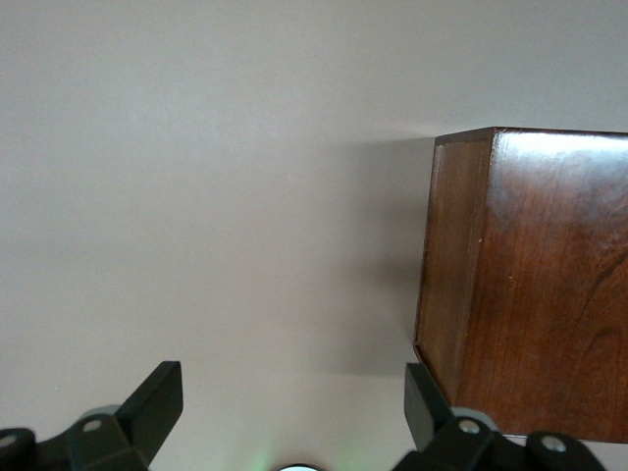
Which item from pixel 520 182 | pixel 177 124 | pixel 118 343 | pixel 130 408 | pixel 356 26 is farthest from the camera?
pixel 118 343

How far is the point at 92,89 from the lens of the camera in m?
0.572

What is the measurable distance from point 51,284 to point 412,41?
69.7 cm

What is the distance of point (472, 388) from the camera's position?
0.427m

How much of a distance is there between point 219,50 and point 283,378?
1.767 feet

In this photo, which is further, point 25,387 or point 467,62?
point 25,387

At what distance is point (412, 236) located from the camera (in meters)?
0.605

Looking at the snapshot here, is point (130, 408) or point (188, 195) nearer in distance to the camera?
point (130, 408)

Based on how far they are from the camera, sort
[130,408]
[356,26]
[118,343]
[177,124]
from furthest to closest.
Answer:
[118,343]
[177,124]
[356,26]
[130,408]

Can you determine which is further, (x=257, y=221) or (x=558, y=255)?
(x=257, y=221)

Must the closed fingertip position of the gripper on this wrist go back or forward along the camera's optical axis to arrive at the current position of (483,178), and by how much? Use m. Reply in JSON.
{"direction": "forward", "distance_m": 0.226}

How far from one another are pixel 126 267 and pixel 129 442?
579 mm

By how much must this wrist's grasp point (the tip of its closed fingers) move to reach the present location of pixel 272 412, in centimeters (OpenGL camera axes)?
(-7.0, -24.8, -51.6)

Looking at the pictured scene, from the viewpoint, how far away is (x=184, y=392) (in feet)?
2.219

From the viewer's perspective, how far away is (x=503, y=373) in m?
0.421

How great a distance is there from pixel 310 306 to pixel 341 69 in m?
0.373

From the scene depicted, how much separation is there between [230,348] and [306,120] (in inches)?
15.79

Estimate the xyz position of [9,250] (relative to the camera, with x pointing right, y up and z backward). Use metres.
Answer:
(-0.513, -0.018, -0.628)

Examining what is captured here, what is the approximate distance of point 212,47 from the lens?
1.820 feet

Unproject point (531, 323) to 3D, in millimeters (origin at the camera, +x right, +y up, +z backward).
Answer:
(231, -90, -407)

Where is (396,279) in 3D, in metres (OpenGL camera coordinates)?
(0.130, -0.064, -0.621)

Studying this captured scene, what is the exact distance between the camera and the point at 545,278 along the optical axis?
396 millimetres

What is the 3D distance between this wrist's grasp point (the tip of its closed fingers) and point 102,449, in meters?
0.082

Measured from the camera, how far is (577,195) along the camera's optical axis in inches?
14.89

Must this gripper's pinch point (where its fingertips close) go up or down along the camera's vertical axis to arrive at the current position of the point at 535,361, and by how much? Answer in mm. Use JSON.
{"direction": "down", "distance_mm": 72}

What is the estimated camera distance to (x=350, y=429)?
683 mm

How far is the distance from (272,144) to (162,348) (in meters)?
0.399
